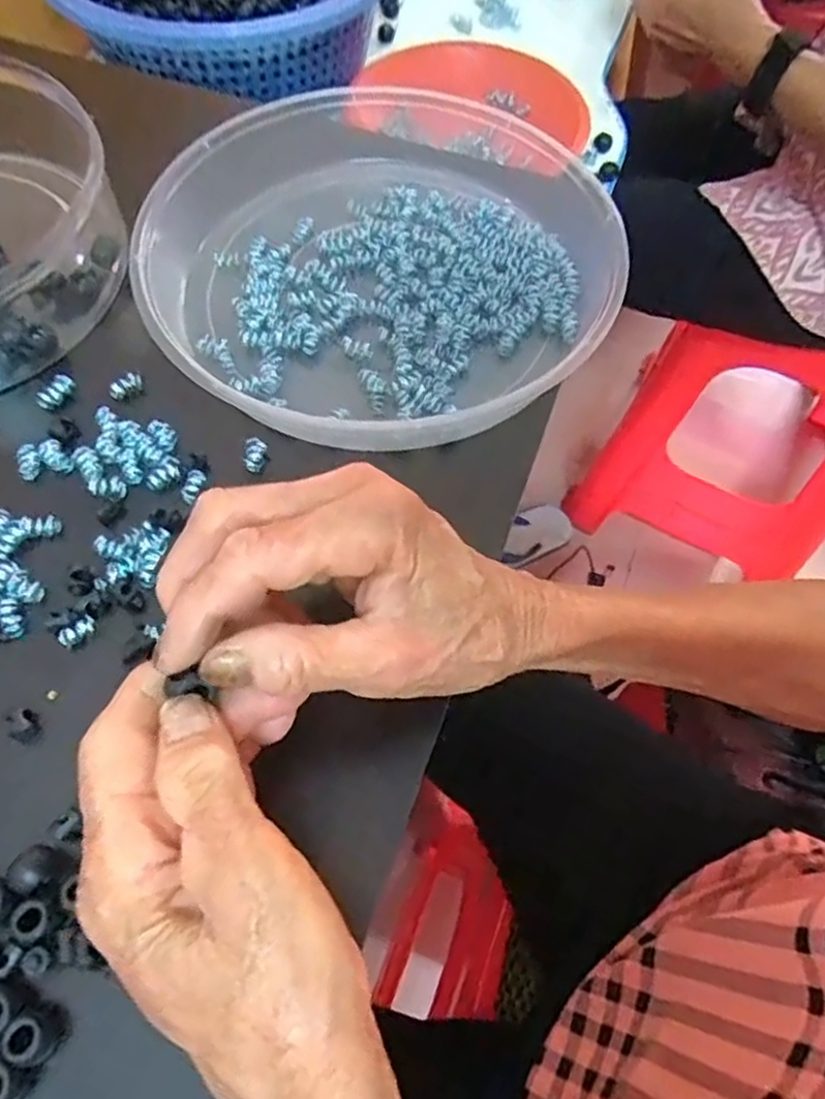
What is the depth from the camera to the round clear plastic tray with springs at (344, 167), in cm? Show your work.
Edge pixels: (129, 262), (629, 262)
Actual span across the view ≈ 26.0 cm
Span in pixels = 629 − 129 = 500 px
Focal length ≈ 720 px
Depth = focal length × actual span ÷ span in pixels = 720 × 26.0 ÷ 500 = 37.4 cm
